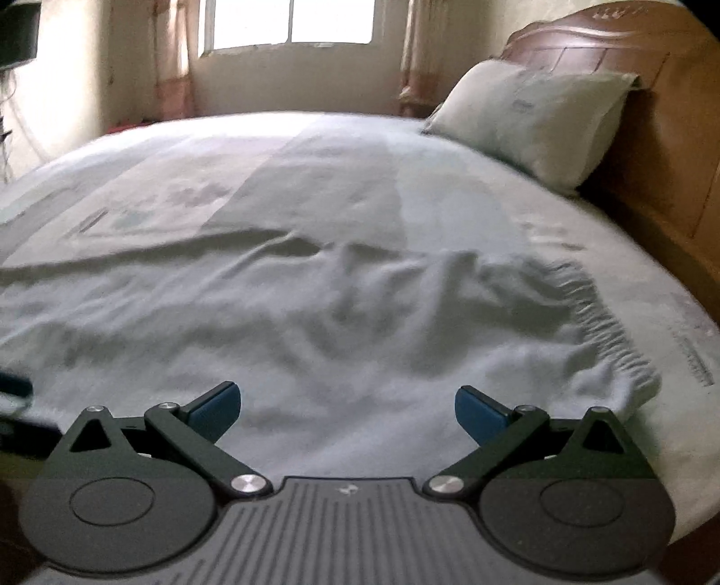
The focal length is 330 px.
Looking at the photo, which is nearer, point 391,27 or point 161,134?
point 161,134

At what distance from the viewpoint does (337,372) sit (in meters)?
0.201

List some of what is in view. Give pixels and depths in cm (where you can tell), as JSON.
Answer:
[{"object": "bright window", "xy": [293, 22]}, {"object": "pale printed bedsheet", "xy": [314, 171], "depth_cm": 54.9}, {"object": "pale grey fringed woven cloth", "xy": [314, 324], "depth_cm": 23.2}, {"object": "pale rectangular pillow", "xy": [535, 117], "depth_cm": 59.2}, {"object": "brown wooden headboard", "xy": [652, 134]}]

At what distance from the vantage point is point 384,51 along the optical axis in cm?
199.5

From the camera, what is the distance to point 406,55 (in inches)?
74.97

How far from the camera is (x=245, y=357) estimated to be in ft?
0.681

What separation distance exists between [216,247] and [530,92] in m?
0.808

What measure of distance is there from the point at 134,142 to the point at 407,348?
48.34 inches

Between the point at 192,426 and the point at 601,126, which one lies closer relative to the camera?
the point at 192,426

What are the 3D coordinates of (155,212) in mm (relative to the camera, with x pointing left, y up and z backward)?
(281, 139, -417)

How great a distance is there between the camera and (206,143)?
2.470 ft

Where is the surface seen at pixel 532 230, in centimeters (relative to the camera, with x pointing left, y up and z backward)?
(-26.5, 11.1, -41.8)

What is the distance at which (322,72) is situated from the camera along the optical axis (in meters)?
2.105

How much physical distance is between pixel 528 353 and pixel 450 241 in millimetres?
194

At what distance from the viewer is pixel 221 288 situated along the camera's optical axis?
262 millimetres

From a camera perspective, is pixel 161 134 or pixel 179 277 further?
pixel 161 134

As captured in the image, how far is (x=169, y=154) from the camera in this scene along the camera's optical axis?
0.687 metres

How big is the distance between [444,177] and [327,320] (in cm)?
45.8
